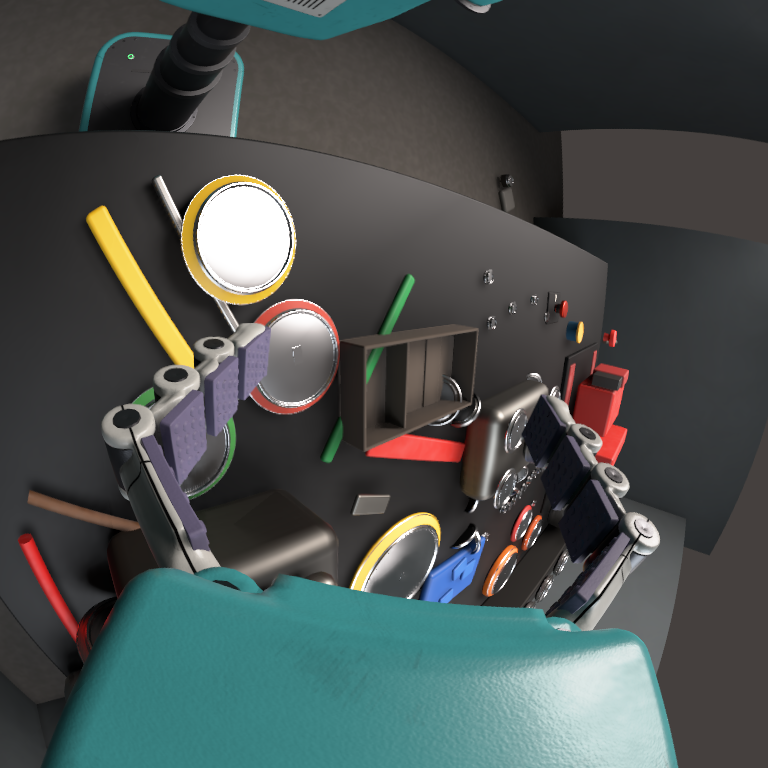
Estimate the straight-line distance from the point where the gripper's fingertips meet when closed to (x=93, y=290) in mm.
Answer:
344

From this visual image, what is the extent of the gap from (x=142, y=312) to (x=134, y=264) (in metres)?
0.05

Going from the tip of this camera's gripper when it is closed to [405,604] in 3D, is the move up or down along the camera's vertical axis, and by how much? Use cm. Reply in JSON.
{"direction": "down", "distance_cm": 3.2}

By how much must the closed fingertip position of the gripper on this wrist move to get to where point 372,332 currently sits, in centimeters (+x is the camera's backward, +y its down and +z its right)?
(-42.6, -8.2, -2.7)

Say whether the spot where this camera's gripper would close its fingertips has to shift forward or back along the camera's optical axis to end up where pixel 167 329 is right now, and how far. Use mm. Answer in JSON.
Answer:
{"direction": "forward", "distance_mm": 189}

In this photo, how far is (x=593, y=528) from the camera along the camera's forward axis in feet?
0.29

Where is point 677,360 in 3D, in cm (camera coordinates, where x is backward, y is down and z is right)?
(-216.5, -18.3, 228.1)

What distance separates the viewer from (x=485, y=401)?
0.84m

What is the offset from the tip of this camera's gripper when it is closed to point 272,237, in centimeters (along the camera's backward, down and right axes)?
(-23.9, -17.2, -14.0)

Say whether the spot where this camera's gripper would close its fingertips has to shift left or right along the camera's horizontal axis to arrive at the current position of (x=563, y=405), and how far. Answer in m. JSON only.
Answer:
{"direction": "right", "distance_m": 0.067}

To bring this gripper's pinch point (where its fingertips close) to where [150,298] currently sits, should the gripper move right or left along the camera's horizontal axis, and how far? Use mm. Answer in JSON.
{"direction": "left", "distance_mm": 252}

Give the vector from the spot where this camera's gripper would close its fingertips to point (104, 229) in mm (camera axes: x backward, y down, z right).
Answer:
(-111, -153, -285)

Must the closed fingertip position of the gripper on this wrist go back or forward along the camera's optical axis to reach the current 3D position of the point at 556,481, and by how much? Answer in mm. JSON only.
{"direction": "back", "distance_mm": 32}

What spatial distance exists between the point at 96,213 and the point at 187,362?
0.639 feet

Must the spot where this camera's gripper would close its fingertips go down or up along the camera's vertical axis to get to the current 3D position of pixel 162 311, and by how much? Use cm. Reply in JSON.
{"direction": "up", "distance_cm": 7.7}

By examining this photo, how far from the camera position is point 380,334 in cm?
57.3

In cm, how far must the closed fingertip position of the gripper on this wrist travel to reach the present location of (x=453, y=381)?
59.2

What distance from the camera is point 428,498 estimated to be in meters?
0.82

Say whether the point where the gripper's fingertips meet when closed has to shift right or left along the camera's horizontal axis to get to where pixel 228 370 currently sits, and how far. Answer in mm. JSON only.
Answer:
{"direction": "left", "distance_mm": 58}

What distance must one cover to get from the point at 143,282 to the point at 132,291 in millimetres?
15
